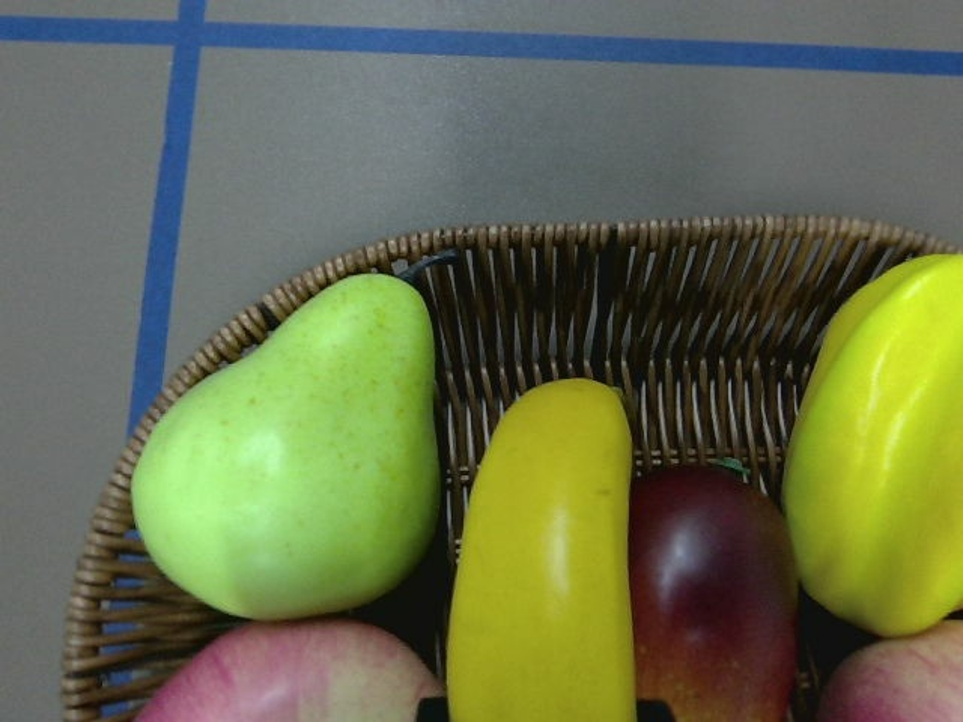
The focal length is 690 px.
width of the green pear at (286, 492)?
7.7 centimeters
